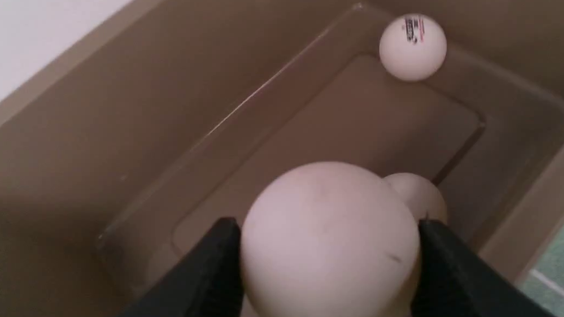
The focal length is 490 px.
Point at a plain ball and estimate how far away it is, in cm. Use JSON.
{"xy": [414, 40], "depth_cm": 30.7}
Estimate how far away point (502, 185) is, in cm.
28.2
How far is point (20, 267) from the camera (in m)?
0.232
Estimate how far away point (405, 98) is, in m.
0.333
